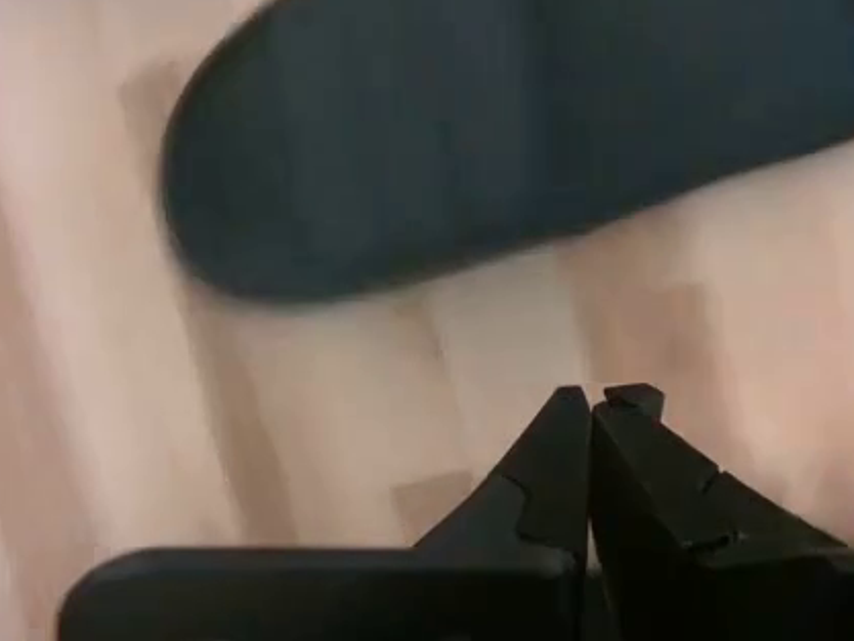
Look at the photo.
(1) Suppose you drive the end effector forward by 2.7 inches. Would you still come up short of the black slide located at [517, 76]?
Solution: yes
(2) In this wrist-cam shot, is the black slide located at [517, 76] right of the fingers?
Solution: no
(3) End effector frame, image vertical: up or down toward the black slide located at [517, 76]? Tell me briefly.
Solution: That's a move up.
